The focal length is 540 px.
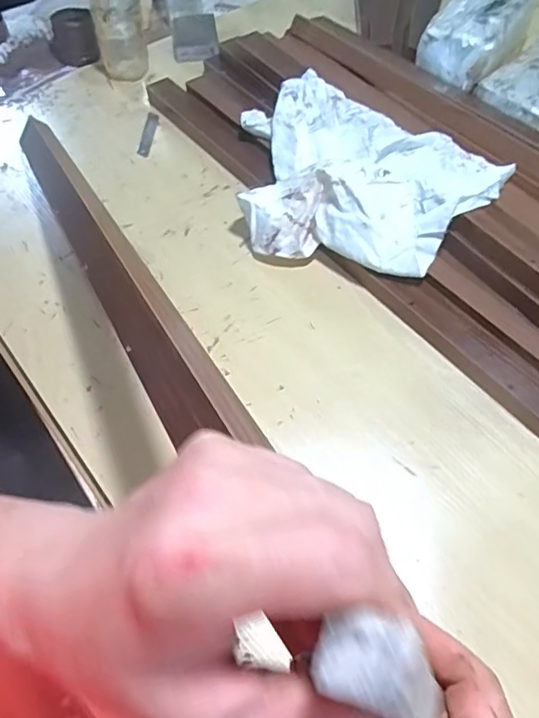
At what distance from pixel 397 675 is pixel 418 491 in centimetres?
37.0

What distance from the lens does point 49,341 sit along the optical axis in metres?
0.586

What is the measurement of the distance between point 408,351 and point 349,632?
44.7 centimetres

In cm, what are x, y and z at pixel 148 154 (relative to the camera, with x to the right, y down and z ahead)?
(-16.7, -28.4, 75.5)

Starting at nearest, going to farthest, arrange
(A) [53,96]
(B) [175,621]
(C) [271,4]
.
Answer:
(B) [175,621] → (A) [53,96] → (C) [271,4]

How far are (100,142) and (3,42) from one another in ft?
1.032

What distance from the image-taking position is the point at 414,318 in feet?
1.860

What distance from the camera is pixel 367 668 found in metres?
0.131

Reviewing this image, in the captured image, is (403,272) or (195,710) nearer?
(195,710)

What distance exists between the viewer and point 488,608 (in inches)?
17.06

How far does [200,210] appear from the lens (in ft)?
2.262

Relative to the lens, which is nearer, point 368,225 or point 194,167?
point 368,225

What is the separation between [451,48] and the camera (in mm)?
732

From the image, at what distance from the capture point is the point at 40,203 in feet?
2.301

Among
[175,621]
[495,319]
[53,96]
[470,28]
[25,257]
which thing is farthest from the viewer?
[53,96]

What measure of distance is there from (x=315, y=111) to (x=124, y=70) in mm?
371

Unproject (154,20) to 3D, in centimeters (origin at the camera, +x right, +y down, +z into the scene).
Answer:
(-20.5, -60.6, 97.4)

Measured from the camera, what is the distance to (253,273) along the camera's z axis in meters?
0.628

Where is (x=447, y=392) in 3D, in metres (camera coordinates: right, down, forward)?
(0.174, 0.033, 0.531)

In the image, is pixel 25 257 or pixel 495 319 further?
pixel 25 257

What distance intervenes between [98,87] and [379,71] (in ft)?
1.393

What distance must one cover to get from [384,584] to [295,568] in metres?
0.025

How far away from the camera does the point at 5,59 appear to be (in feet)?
2.958
